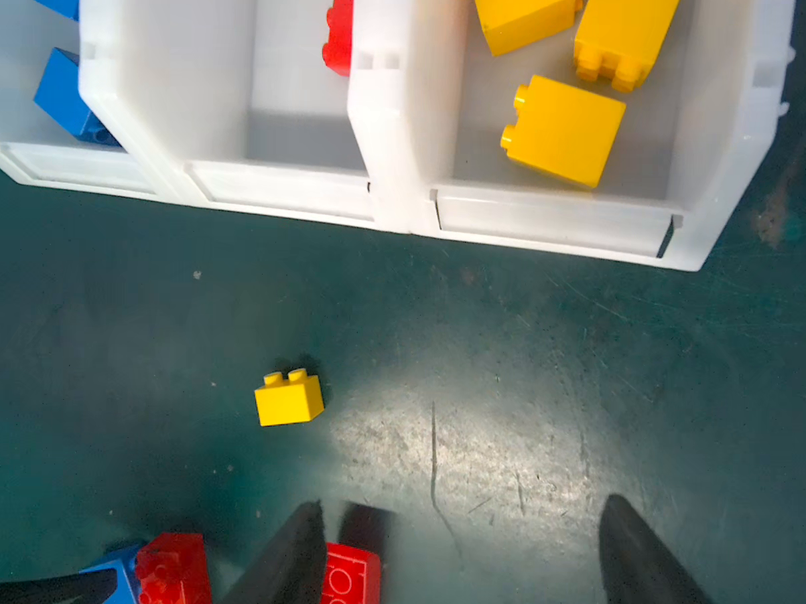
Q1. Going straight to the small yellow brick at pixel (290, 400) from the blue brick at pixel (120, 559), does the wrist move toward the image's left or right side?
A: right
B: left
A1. A

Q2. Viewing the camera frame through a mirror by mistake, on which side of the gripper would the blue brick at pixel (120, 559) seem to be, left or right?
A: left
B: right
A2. B

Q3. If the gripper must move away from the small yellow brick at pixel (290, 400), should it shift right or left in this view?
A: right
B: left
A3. A

